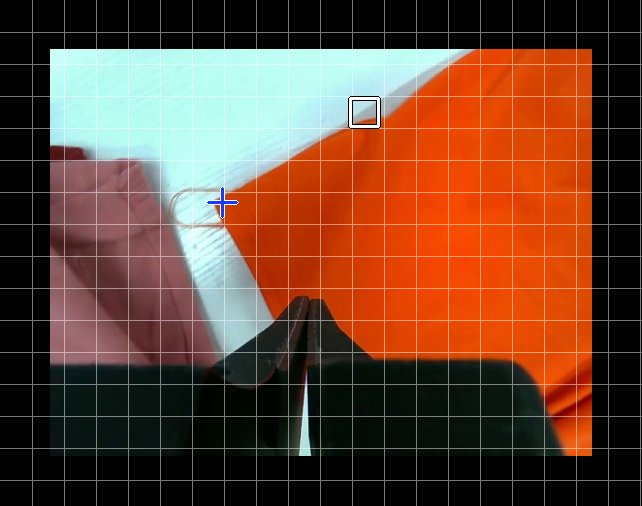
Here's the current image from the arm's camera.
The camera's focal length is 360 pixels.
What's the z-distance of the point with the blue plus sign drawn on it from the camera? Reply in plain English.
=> Looking through the camera, the point with the blue plus sign drawn on it is about 217mm away.
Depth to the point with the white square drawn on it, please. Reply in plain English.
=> The z-distance from the camera to the point with the white square drawn on it is 223mm.
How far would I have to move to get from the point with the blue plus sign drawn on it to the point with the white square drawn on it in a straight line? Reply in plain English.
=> Taking depth into account, the point with the blue plus sign drawn on it and the point with the white square drawn on it are 104mm apart.
